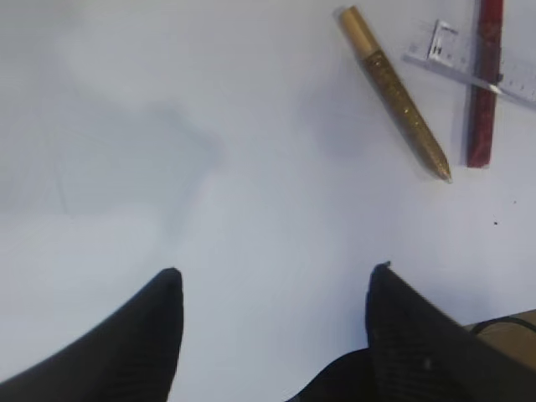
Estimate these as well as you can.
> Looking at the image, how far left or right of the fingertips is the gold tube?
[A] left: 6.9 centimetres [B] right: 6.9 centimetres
B
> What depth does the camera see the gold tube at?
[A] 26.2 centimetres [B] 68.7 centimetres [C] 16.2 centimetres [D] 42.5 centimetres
A
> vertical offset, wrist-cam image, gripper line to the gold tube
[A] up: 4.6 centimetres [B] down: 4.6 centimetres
A
